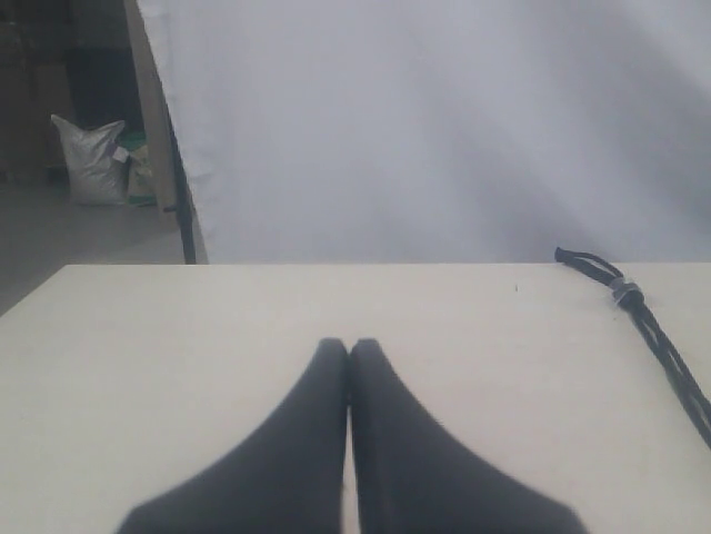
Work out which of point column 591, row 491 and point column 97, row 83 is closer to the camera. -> point column 591, row 491
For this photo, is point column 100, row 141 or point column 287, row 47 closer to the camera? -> point column 287, row 47
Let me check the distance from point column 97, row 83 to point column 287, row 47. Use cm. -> 294.5 cm
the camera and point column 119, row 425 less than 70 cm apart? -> yes
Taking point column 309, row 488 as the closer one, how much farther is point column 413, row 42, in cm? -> 75.3 cm
